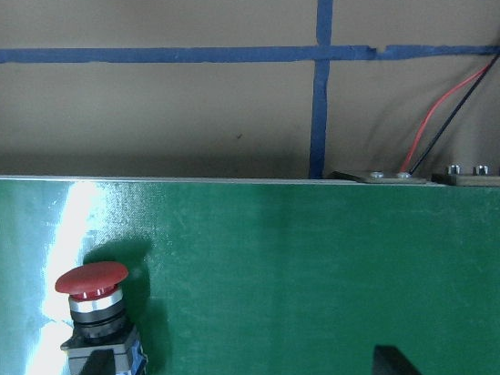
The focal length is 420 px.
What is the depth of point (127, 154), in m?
0.31
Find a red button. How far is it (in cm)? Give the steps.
Location: (92, 281)
Opposite edges: (57, 291), (128, 271)
Size in the image = √((128 - 57)² + (291 - 271)²) = 74 px
Actual size ≈ 3.9 cm
Depth = focal length · actual size / size in the image = 420 · 3.9 / 74 = 22.1 cm
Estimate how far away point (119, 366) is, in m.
0.23
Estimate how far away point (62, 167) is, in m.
0.32
